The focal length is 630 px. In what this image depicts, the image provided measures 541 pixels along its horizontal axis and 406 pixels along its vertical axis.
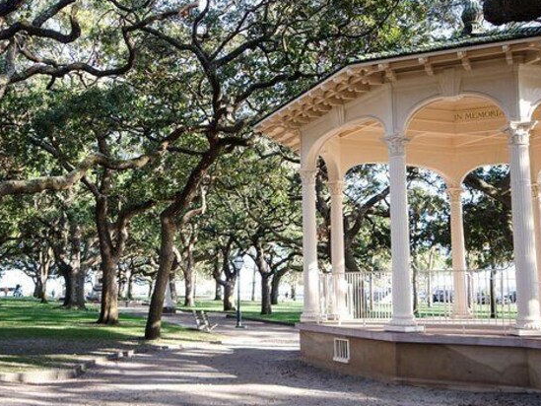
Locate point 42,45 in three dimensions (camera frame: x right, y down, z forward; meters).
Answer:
(-7.10, -4.90, 19.18)

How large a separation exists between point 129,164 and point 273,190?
11.6 m

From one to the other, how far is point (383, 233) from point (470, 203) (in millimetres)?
7668

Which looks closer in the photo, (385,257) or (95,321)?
(95,321)

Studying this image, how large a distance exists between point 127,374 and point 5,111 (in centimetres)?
913

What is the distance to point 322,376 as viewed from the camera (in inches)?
490

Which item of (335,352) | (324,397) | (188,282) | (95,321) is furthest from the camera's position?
(188,282)

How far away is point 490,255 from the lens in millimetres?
30047

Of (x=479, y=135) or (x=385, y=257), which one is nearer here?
(x=479, y=135)

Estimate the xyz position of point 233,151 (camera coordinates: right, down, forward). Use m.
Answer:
(-1.37, -1.89, 23.02)

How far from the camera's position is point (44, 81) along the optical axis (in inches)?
851

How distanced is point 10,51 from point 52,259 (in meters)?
46.0

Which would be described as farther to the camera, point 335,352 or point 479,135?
point 479,135

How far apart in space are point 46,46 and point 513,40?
14.3m

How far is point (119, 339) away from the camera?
19.2m

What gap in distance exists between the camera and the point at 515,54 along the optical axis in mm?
11202

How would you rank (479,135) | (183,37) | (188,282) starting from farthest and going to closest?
(188,282)
(183,37)
(479,135)

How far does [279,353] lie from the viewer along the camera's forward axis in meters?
17.3

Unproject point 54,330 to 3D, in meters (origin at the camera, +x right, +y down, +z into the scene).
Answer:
(-7.40, 4.38, 21.43)

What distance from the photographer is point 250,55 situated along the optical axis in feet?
57.3

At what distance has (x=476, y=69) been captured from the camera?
37.9ft

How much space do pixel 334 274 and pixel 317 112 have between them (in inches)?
144

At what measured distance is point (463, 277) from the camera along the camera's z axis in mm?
16034
